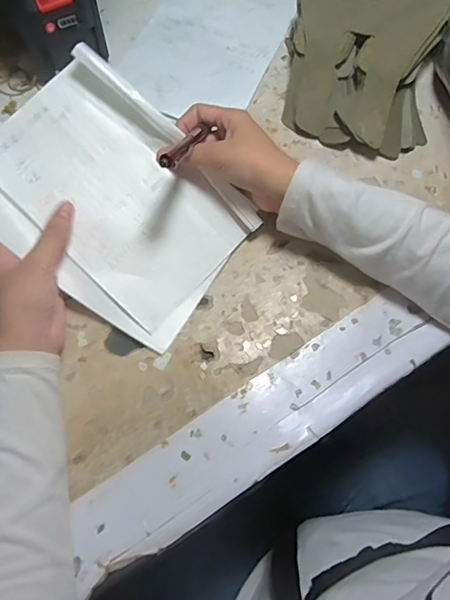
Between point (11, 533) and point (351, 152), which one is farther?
point (351, 152)

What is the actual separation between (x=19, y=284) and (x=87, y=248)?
70 mm

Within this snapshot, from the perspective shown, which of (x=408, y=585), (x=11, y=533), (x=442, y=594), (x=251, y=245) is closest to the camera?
(x=442, y=594)

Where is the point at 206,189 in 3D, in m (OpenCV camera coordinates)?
(-0.015, -0.095, 0.401)

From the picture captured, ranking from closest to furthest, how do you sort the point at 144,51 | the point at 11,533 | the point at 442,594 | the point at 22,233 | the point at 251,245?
the point at 442,594
the point at 11,533
the point at 22,233
the point at 251,245
the point at 144,51

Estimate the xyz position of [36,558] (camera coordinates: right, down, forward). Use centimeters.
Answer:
(-11.4, 15.4, 30.6)

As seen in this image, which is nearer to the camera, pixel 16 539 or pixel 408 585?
pixel 16 539

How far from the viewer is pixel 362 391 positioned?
1.229 feet

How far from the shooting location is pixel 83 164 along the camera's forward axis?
384 millimetres

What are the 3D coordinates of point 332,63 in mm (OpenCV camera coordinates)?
(103, -228, 441)

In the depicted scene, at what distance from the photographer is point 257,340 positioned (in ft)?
1.278

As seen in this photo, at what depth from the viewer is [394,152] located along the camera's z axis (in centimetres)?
44.0

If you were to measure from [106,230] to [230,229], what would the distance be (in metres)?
0.103

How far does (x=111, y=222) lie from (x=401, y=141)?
0.914ft

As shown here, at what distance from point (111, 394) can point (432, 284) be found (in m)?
0.259

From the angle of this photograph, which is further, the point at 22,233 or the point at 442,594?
the point at 22,233

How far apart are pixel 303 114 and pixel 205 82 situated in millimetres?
110

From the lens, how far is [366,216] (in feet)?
1.177

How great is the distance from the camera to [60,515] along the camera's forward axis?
330 millimetres

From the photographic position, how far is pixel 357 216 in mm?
359

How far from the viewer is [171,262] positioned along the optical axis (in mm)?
399

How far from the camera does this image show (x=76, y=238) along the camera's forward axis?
0.382 meters

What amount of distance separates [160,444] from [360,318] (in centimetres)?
18.5
